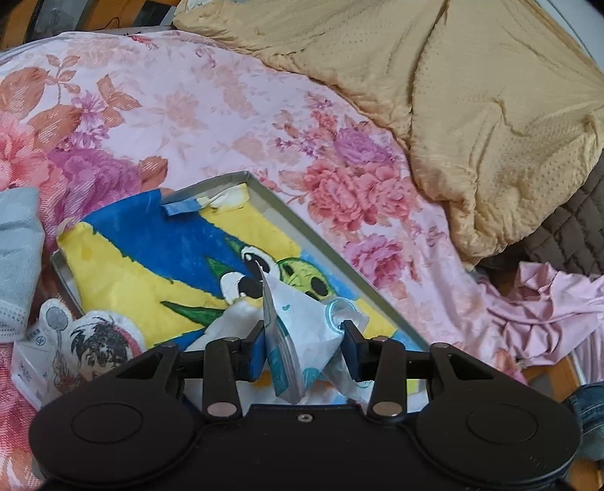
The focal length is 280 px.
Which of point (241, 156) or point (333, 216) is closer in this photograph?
point (241, 156)

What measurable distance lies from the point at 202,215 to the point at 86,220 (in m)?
0.133

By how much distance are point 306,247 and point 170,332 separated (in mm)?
192

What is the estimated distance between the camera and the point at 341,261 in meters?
0.331

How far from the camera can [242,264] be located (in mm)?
273

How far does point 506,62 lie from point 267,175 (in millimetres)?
981

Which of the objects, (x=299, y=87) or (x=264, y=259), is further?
(x=299, y=87)

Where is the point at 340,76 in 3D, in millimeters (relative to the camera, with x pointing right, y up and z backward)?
(83, 436, -565)

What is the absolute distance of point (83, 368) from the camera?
0.294ft

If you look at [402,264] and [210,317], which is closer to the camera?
[210,317]

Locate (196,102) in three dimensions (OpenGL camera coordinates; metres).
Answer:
(-0.158, 0.230, -0.342)

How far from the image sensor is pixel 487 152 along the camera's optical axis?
669mm

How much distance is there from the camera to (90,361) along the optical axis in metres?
0.094

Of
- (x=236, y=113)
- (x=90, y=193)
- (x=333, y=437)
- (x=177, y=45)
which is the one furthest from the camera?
(x=236, y=113)

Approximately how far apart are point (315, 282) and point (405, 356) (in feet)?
0.761

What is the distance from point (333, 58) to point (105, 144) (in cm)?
60.2

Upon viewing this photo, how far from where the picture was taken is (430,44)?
1.998 feet

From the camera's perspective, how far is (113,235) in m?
0.171

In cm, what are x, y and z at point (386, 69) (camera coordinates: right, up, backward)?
(22.0, 51.7, -61.4)

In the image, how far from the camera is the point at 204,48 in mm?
363

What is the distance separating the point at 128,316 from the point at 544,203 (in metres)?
0.825

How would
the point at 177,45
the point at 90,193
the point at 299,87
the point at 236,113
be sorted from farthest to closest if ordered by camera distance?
1. the point at 299,87
2. the point at 236,113
3. the point at 177,45
4. the point at 90,193

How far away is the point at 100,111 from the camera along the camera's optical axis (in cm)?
19.6
